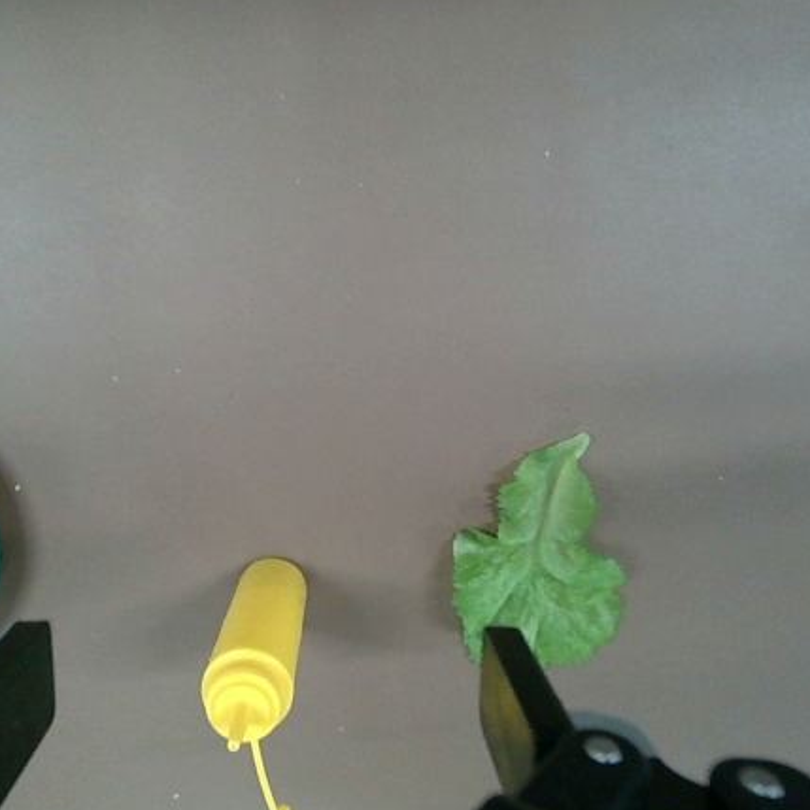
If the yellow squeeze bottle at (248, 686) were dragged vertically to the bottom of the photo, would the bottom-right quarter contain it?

no

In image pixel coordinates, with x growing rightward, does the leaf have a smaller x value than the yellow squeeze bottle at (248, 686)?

no

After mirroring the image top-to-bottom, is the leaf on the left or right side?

right

